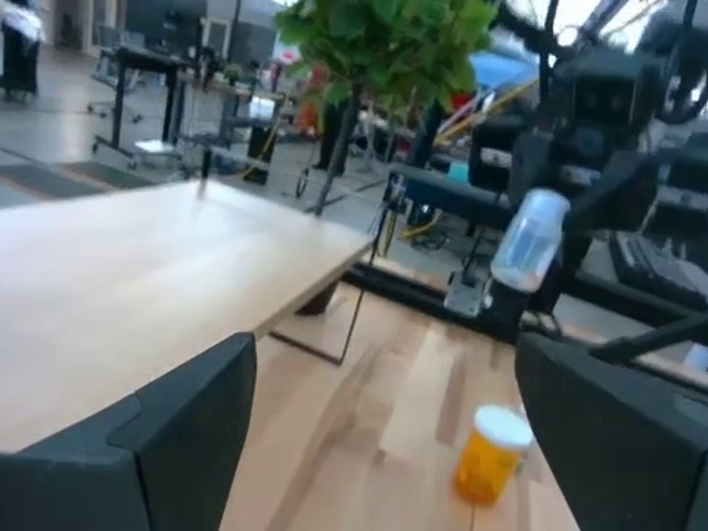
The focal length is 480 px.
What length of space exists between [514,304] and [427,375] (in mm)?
221

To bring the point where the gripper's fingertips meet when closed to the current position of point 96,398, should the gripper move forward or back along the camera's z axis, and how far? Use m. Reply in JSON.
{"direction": "forward", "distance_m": 0.059}

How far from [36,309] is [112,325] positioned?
0.03 metres

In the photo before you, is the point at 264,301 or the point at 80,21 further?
the point at 80,21

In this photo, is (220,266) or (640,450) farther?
(220,266)

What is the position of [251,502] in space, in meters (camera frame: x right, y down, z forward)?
(-0.070, 0.160, 0.319)

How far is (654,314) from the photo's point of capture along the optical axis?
0.88m

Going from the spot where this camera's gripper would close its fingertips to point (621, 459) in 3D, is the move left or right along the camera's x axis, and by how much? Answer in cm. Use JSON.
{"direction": "right", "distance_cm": 3.3}

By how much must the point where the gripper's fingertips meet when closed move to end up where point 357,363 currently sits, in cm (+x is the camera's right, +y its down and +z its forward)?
(-0.4, 8.7, 41.4)

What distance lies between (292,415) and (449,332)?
12.27 inches

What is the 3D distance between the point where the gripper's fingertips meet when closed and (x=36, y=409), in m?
0.13

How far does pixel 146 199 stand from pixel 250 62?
4700mm

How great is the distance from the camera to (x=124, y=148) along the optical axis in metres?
4.04

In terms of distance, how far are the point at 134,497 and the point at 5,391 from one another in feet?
0.46

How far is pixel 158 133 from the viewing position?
4609 mm

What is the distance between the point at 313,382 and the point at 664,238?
324 mm

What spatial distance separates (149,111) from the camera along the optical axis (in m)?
4.74

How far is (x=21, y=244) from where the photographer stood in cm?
25.9

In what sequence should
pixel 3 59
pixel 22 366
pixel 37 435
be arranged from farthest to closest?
pixel 3 59
pixel 22 366
pixel 37 435

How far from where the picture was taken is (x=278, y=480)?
344mm

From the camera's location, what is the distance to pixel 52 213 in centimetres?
31.2

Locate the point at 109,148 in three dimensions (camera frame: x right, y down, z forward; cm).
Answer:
(-215.4, -103.4, 415.8)

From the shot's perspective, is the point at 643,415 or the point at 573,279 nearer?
the point at 643,415

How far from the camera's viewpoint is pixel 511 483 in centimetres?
40.8

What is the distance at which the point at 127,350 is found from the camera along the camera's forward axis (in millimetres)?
198

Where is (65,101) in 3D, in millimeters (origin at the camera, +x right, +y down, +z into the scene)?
(-3135, -1788, 5103)

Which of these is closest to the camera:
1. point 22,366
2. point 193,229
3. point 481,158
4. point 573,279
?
point 22,366
